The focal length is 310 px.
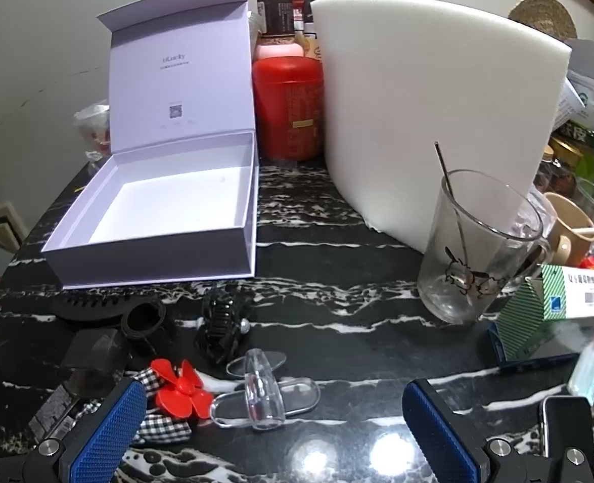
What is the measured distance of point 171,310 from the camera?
0.258 m

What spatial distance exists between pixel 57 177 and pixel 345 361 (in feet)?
2.798

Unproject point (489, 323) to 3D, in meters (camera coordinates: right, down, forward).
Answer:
(0.181, 0.069, 0.243)

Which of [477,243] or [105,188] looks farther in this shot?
[105,188]

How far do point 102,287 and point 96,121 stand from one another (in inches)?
11.28

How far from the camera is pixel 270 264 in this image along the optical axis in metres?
0.299

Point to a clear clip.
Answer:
[266,393]

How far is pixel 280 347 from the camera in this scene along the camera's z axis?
230 mm

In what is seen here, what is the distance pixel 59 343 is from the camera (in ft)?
0.735

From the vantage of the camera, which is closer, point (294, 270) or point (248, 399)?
point (248, 399)

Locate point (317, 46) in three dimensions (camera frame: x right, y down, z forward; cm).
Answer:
(3.7, -31.8, 43.3)

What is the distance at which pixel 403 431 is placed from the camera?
0.580ft

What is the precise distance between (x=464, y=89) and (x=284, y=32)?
353 mm

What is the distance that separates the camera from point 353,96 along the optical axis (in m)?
0.303

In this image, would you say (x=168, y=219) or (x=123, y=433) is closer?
(x=123, y=433)

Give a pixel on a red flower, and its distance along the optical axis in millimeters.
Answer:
(180, 391), 176 millimeters

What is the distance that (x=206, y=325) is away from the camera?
0.718 feet

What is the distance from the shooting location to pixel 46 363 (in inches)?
8.09

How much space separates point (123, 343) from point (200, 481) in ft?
0.382
